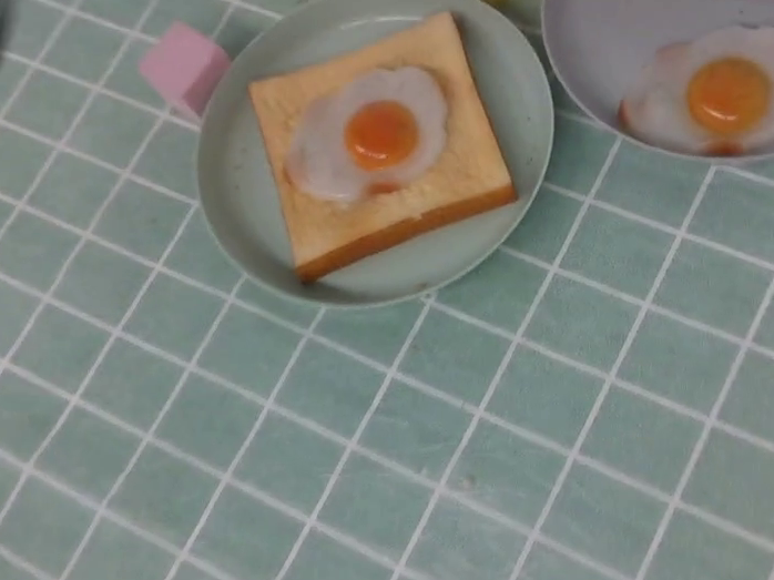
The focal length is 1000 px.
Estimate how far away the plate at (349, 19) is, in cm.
51.2
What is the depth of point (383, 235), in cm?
49.1
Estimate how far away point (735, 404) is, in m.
0.445
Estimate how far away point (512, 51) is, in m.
0.517
